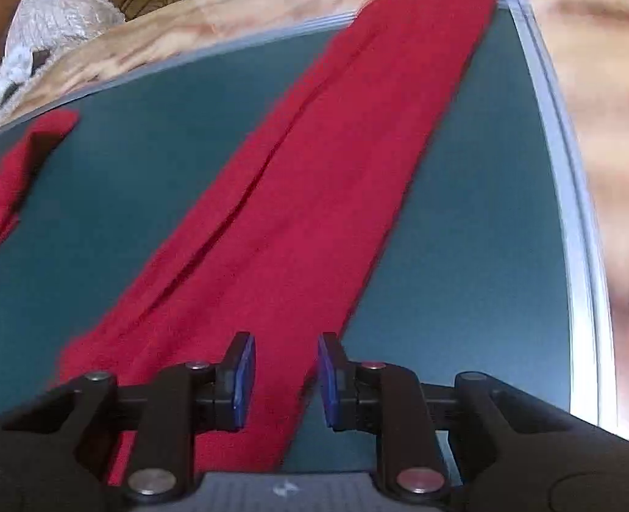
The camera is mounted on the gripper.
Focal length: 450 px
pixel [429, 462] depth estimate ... 6 centimeters.
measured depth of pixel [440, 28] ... 33 centimeters.
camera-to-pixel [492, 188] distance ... 23 centimeters.
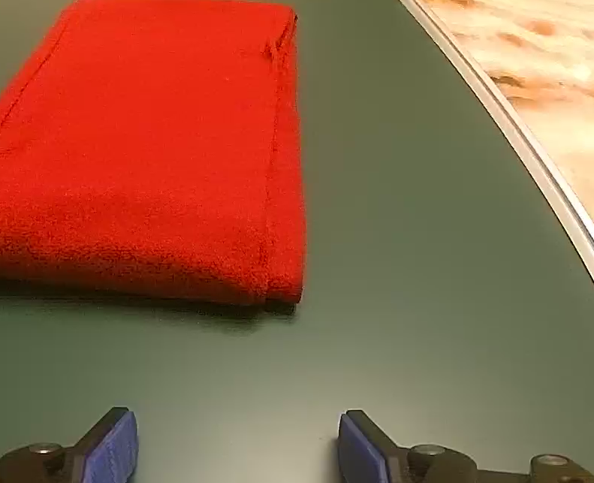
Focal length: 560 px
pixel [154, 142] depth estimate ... 21 centimeters.
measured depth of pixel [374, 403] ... 18 centimeters.
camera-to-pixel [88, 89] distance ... 23 centimeters.
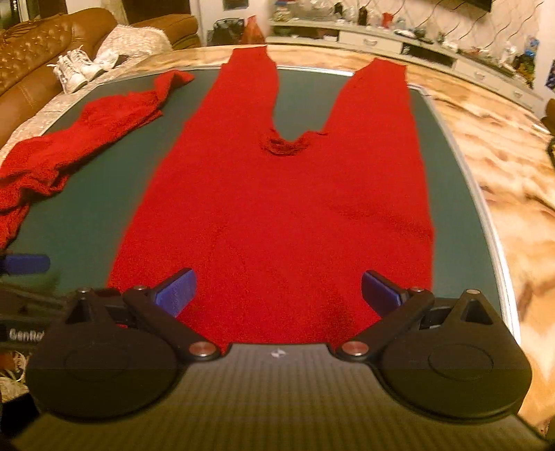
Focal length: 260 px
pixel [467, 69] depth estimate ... 125 centimeters.
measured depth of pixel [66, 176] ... 30 centimeters.
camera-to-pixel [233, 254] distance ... 22 centimeters.
